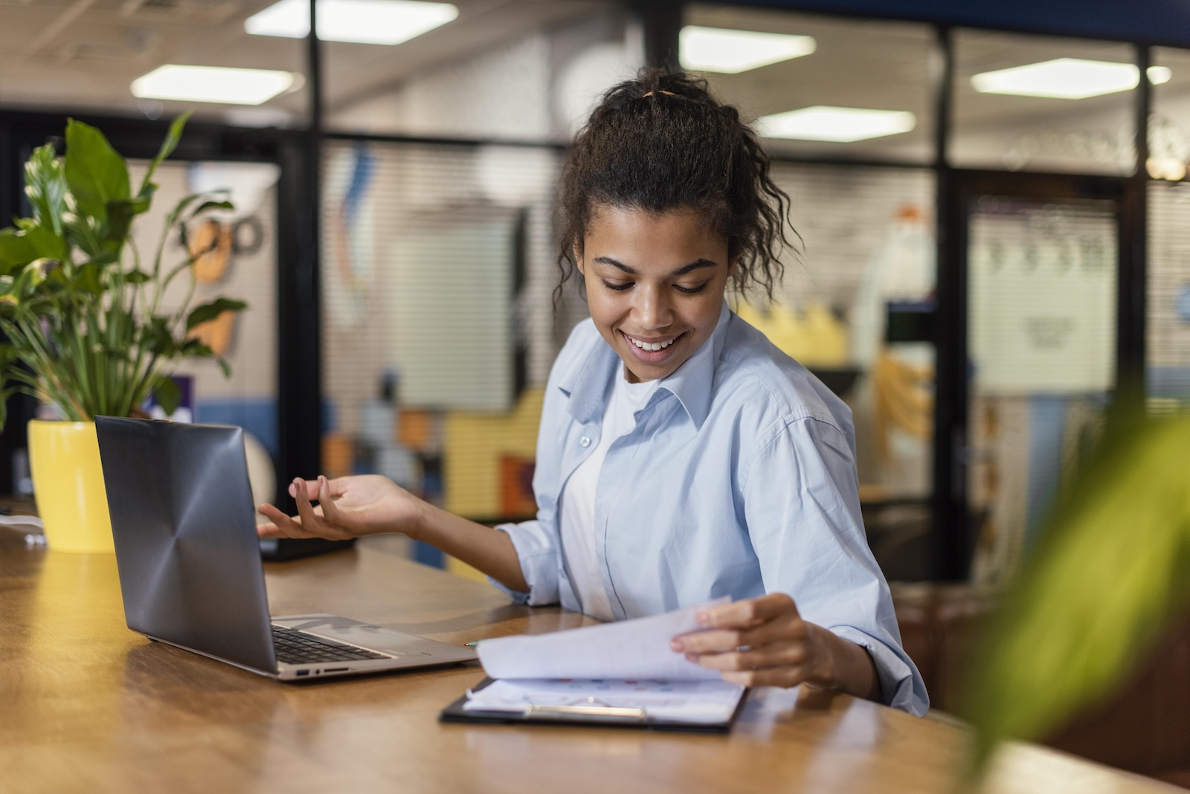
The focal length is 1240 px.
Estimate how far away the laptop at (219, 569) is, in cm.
123.9
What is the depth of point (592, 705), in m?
1.02
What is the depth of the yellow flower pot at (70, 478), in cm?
214.3
